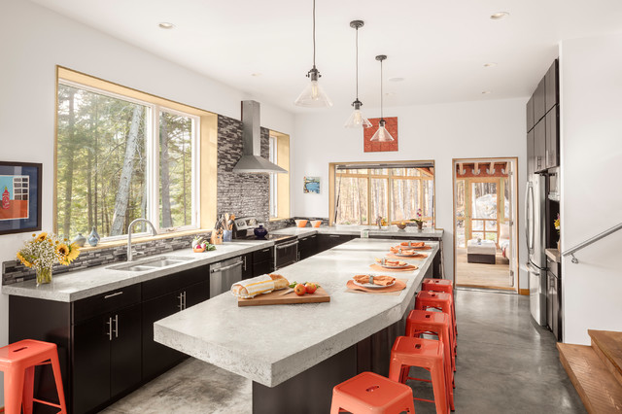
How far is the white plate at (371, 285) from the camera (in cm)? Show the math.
Endpoints: (353, 283), (395, 283)
True size ≈ 25.6 cm
Apparent size = 395 - 353 = 42 px
Focal length ≈ 390 px
Depth = focal length × true size / apparent size = 390 × 25.6 / 42 = 237.7 cm
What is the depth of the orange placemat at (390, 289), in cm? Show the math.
Endpoints: (346, 287), (406, 286)
True size ≈ 35.7 cm
Apparent size = √((406 - 346)² + (287 - 286)²) = 60 px
Depth = focal length × true size / apparent size = 390 × 35.7 / 60 = 232.1 cm
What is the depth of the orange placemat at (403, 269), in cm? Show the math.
Endpoints: (370, 267), (417, 268)
True size ≈ 35.8 cm
Apparent size = √((417 - 370)² + (268 - 267)²) = 47 px
Depth = focal length × true size / apparent size = 390 × 35.8 / 47 = 297.1 cm
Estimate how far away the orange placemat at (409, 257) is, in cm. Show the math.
Endpoints: (386, 256), (427, 256)
True size ≈ 36.7 cm
Apparent size = 427 - 386 = 41 px
Depth = focal length × true size / apparent size = 390 × 36.7 / 41 = 349.1 cm
